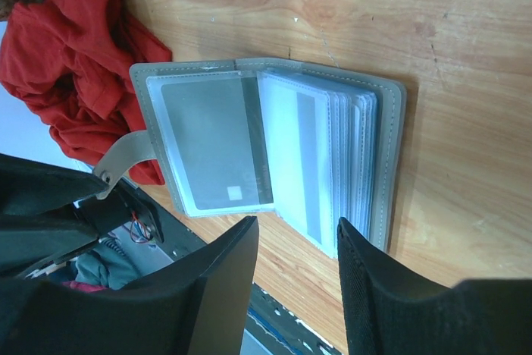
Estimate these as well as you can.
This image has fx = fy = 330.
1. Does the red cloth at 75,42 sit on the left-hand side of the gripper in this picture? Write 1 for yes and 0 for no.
1
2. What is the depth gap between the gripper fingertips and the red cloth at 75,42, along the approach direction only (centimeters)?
16.6 cm in the pointing direction.
